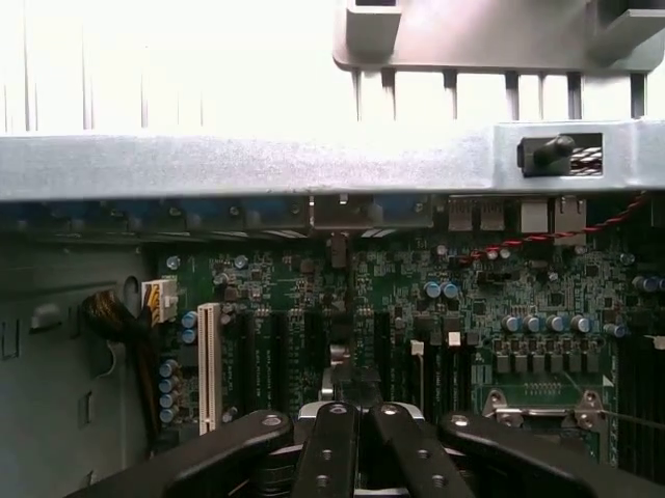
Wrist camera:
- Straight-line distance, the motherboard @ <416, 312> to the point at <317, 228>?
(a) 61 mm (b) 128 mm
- b
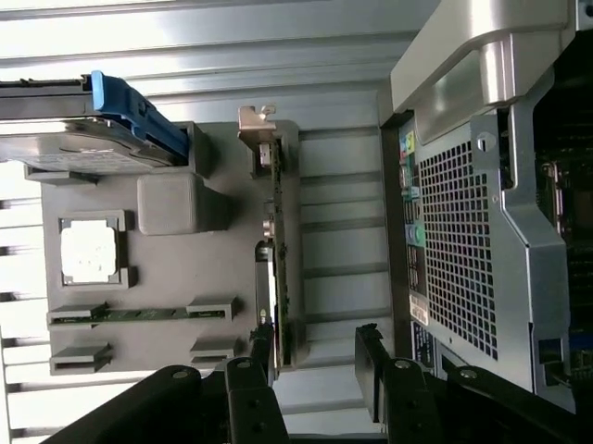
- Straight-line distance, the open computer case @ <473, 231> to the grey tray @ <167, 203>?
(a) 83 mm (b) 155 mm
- b
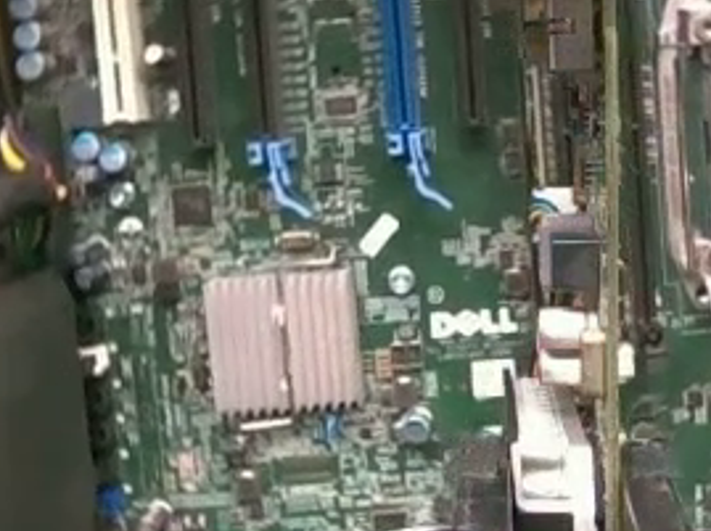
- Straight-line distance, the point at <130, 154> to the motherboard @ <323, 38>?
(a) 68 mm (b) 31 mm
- a
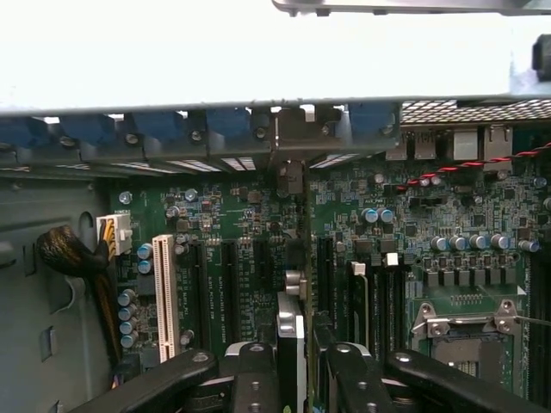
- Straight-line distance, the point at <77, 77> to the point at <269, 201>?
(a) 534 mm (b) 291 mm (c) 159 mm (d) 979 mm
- c
